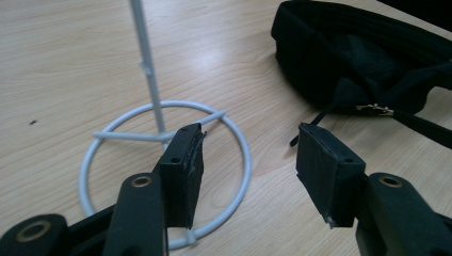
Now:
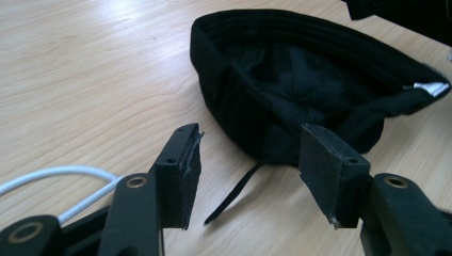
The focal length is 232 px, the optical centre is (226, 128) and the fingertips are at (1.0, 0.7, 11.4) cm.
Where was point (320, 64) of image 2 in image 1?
[375, 48]
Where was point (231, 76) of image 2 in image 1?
[317, 40]
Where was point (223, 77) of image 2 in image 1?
[309, 41]
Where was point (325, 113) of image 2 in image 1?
[378, 82]
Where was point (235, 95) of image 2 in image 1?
[317, 55]
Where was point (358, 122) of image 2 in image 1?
[413, 80]
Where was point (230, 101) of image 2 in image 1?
[311, 61]
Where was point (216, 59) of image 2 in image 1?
[304, 29]
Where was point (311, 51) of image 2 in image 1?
[366, 39]
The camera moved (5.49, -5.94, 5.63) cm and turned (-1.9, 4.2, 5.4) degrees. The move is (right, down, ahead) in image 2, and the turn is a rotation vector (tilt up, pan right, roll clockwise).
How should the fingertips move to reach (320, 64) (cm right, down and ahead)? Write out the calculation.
Same point in image 1: (375, 48)
Lens distortion: small
Corrected for the turn = (375, 48) rotated by (1.9, -4.2, -5.4) degrees = (346, 30)
Disparity in y = 30 - 64 = -34 px
Pixels from centre = 30 - 128 = -98 px
Depth = (focal length · move down - pixels from centre · move ahead) / disparity = (232 · (-5.94) - (-98) · 5.63) / (-34) = (-1378.08 - (-551.74)) / (-34) = -826.34 / (-34) = 24.3 cm
Right of the camera = (x - centre x) · depth / focal length = (320 - 226) · 24.3 / 232 = 9.8 cm
Down from the camera = (y - centre y) · depth / focal length = (64 - 128) · 24.3 / 232 = -6.7 cm
From the fingertips = (right, down, depth) - fingertips = (9.8, -6.7, 24.3) - (1.0, 0.7, 11.4) = (8.8, -7.4, 12.9) cm
If I closed now, would that point be between the fingertips? no
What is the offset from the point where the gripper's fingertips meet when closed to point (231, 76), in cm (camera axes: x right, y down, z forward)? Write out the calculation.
Same point in image 1: (317, 40)
Lens distortion: small
Corrected for the turn = (317, 40) rotated by (1.9, -4.2, -5.4) degrees = (290, 26)
Disparity in x = 290 - 231 = 59 px
Pixels from centre = 290 - 226 = 64 px
Depth = (focal length · move right - pixels from centre · move ahead) / disparity = (232 · 5.49 - 64 · 5.63) / 59 = (1273.68 - 360.32) / 59 = 913.36 / 59 = 15.5 cm
Right of the camera = (x - centre x) · depth / focal length = (231 - 226) · 15.5 / 232 = 0.3 cm
Down from the camera = (y - centre y) · depth / focal length = (76 - 128) · 15.5 / 232 = -3.5 cm
From the fingertips = (right, down, depth) - fingertips = (0.3, -3.5, 15.5) - (1.0, 0.7, 11.4) = (-0.7, -4.2, 4.1) cm
If I closed now, would that point be between the fingertips? no
